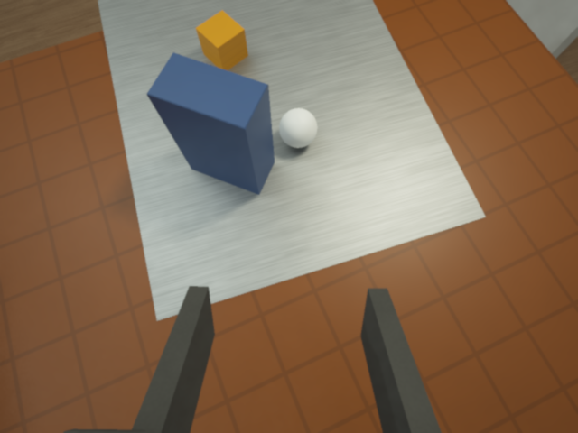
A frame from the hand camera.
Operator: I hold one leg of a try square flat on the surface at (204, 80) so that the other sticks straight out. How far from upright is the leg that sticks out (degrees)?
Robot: 0
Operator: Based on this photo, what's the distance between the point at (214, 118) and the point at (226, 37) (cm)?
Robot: 19.6
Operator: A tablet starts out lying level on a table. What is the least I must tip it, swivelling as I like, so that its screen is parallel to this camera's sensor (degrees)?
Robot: 18
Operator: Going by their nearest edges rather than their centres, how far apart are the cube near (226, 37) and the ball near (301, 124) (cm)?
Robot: 11.1
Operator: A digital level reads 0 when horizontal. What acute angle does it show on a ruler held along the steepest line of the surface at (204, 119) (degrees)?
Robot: 89
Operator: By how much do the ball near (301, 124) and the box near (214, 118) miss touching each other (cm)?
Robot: 2.0
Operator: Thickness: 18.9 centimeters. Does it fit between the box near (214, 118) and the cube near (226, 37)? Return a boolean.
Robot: False
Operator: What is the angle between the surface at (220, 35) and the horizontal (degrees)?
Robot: 0
